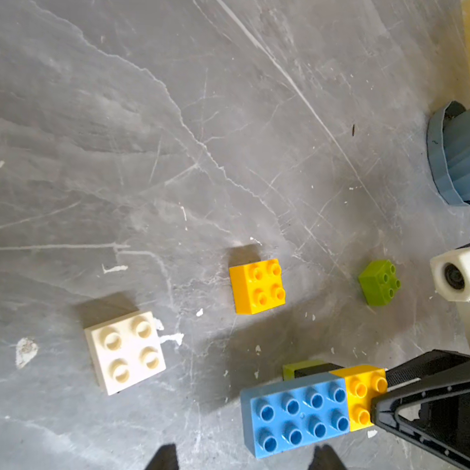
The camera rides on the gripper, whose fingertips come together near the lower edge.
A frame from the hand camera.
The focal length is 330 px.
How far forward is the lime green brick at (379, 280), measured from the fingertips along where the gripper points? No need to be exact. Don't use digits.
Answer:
twenty-one centimetres
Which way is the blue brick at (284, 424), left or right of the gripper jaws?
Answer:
right
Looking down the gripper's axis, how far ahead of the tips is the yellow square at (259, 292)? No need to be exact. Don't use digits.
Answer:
thirteen centimetres
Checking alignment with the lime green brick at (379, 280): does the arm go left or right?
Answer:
right
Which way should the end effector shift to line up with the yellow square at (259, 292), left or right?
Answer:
right
